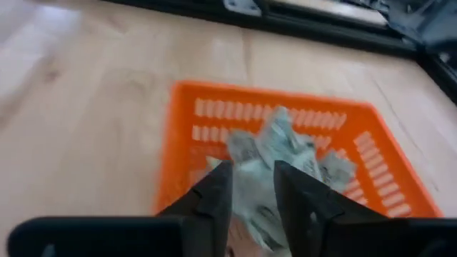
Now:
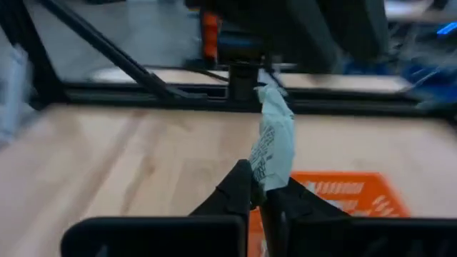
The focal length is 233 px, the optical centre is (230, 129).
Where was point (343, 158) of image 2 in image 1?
[317, 89]
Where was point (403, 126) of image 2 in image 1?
[383, 62]
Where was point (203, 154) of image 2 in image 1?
[138, 64]
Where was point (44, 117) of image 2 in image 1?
out of view
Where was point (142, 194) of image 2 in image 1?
[30, 109]
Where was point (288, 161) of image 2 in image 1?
moved
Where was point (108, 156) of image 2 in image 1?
out of view
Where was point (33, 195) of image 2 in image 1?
out of view
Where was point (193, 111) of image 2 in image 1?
[131, 7]
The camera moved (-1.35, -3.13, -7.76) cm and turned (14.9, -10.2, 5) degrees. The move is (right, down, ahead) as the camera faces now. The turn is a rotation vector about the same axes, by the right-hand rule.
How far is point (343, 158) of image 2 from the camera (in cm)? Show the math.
Match in image 1: (317, 89)
Lens distortion: small
With the camera's turn undone = (317, 89) rotated by (-14.9, 10.2, -5) degrees = (365, 139)
Disparity in x = 365 − 343 = 22 px
Pixels from centre = 365 − 230 = 135 px
Depth = (focal length × move right − pixels from centre × move ahead) / disparity = (233 × (-1.35) − 135 × (-7.76)) / 22 = (-314.55 − (-1047.6)) / 22 = 733.05 / 22 = 33.3 cm
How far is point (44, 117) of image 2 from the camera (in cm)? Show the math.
Match in image 1: out of view, so can't triangulate
Depth by eye ≈ 39.1 cm
